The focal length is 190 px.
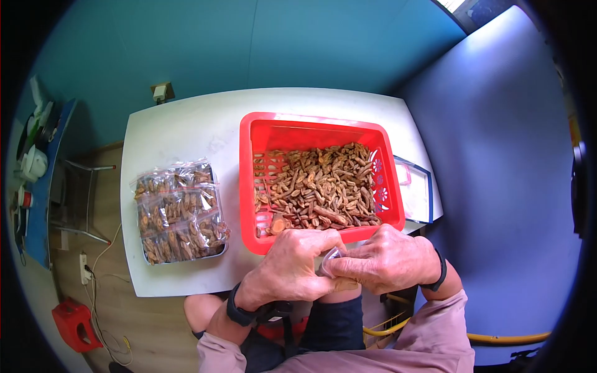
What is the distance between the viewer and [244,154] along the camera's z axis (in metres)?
0.28

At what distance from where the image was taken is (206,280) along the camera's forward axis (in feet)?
1.10

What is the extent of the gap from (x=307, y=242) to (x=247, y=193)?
12.0 centimetres

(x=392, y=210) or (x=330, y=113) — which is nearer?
(x=392, y=210)

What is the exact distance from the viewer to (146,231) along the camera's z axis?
273mm

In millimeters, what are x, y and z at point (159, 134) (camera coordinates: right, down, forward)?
(-342, -139, 376)

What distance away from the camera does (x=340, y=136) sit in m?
0.37

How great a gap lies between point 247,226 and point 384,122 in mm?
520

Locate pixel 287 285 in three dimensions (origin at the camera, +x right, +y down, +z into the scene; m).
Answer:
(-0.008, 0.102, 0.186)

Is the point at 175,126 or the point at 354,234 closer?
the point at 354,234

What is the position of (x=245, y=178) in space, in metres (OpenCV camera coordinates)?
(-0.073, -0.016, 0.272)

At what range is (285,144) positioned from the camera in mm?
389

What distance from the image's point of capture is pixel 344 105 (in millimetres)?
522

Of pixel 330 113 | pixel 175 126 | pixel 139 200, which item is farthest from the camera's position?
pixel 330 113

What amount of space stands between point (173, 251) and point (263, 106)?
0.39 metres

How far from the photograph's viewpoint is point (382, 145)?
36.1 cm

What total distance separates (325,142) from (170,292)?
479mm

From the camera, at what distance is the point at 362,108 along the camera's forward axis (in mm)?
536

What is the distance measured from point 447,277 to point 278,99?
0.54m

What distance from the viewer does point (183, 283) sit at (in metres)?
0.32

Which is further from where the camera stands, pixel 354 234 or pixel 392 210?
pixel 392 210

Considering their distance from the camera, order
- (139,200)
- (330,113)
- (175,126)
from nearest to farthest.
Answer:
(139,200) → (175,126) → (330,113)

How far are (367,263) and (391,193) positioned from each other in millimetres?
214
